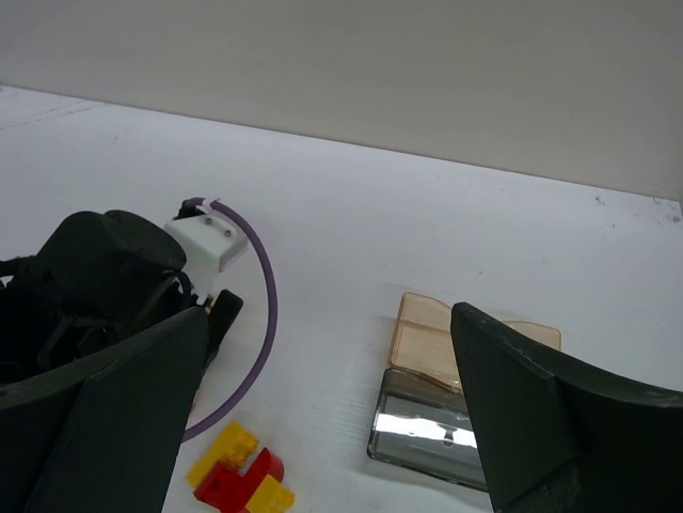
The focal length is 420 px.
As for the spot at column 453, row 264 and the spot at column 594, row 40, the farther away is the spot at column 453, row 264.
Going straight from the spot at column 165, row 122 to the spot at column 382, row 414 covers 51 centimetres.
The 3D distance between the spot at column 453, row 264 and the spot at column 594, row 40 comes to 27 centimetres.
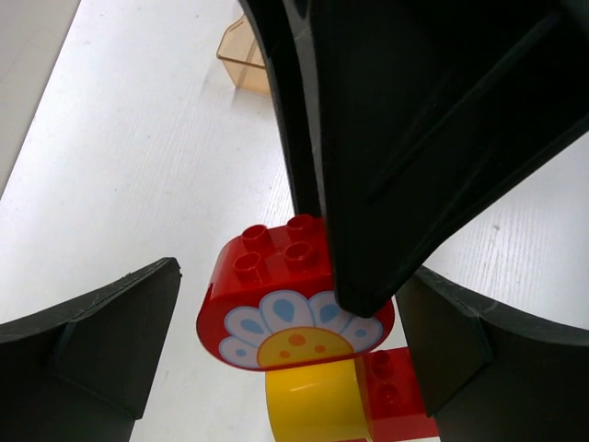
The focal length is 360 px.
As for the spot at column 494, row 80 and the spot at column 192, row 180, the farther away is the spot at column 192, row 180.
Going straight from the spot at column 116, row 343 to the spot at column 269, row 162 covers 34 centimetres.
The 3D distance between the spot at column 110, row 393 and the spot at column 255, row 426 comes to 32 centimetres.
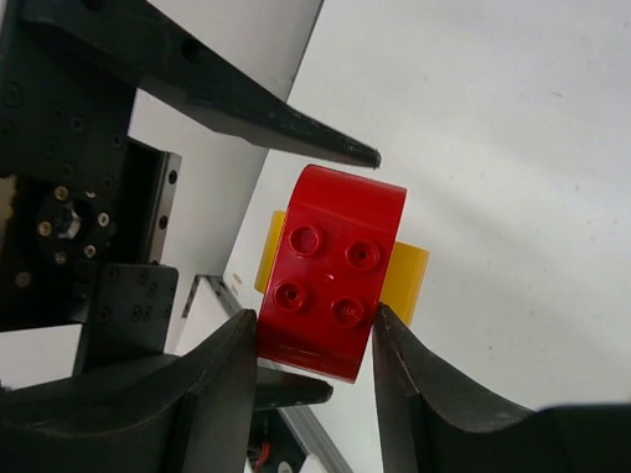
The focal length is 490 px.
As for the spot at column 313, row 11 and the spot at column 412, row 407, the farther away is the spot at column 313, row 11.
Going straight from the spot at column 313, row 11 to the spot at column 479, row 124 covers 41 centimetres.
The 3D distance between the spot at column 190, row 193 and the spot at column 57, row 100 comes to 68 centimetres.
